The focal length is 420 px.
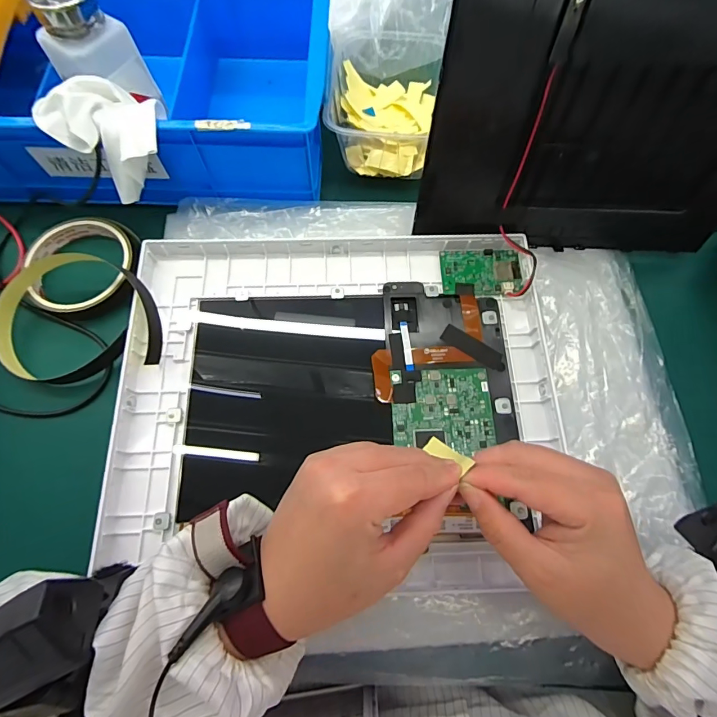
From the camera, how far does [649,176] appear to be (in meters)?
0.303

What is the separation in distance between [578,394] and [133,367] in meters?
0.326

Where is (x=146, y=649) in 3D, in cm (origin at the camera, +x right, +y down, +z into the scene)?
(-9.0, 12.3, 17.6)

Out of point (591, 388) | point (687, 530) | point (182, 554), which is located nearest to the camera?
point (182, 554)

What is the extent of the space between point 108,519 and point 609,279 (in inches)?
16.06

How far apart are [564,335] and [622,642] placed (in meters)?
0.198

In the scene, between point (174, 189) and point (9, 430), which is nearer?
point (9, 430)

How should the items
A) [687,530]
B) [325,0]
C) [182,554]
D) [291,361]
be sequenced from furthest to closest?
[291,361] > [325,0] > [687,530] > [182,554]

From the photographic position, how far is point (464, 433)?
28.7cm

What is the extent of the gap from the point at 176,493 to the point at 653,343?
0.369 m

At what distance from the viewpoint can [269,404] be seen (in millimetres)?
1145

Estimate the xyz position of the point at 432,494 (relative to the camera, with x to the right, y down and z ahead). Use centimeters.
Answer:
(3.5, 6.4, 19.6)

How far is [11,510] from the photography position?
0.298m

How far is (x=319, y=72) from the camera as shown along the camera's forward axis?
0.316 meters

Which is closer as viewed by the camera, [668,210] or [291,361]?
[668,210]

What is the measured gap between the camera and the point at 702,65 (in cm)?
24.5

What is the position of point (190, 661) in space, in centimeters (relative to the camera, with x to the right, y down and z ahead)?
(-6.9, 12.4, 17.1)

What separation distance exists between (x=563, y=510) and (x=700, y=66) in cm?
27.0

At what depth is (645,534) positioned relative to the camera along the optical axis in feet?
0.903

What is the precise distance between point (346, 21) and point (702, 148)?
1.138 feet

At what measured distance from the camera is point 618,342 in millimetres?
317

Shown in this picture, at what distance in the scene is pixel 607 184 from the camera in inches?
12.16

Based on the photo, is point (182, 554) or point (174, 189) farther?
point (174, 189)
